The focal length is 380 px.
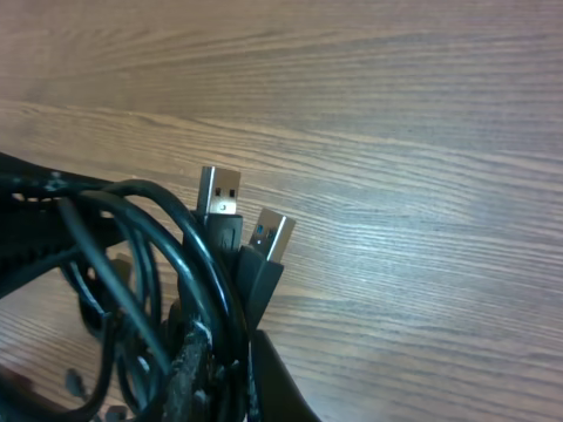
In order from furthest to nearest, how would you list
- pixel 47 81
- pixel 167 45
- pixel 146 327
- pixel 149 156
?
1. pixel 47 81
2. pixel 167 45
3. pixel 149 156
4. pixel 146 327

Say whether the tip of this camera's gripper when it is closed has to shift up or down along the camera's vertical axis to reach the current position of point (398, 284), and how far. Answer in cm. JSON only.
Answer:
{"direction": "down", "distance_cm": 3.2}

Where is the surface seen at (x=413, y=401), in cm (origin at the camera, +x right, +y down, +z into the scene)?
(11.1, 16.2, 33.6)

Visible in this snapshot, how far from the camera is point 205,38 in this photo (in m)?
0.474

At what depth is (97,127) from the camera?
0.482m

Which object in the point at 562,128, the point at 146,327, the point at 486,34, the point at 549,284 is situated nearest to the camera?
the point at 146,327

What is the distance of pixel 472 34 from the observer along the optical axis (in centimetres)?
39.9

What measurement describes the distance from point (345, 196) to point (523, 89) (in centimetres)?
18.9

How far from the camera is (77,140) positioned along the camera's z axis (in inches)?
19.07

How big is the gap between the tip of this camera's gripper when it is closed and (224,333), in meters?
0.006

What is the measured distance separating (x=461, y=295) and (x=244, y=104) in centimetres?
29.4

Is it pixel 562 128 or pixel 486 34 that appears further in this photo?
pixel 486 34

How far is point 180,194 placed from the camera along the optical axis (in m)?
0.429

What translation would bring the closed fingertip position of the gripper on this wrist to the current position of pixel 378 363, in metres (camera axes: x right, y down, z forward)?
(0.095, 0.102, 0.253)

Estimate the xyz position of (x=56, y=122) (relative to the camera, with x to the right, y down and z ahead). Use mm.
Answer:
(-315, -125, 501)

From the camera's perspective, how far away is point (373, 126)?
0.399 metres

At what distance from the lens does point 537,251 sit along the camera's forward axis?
1.123ft

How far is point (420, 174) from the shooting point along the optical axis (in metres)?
0.378

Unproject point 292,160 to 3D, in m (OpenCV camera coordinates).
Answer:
(0.011, -0.055, 0.410)

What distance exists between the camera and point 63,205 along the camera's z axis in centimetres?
12.8

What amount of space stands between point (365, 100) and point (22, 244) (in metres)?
0.358

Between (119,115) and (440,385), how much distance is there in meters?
0.463

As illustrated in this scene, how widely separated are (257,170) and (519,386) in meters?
0.298

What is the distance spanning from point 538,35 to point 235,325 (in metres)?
0.429

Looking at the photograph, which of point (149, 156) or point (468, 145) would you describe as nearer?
point (468, 145)

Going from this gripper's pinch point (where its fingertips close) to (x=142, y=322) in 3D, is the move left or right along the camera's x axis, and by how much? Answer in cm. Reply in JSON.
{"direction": "left", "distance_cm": 3.3}

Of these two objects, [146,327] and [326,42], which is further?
[326,42]
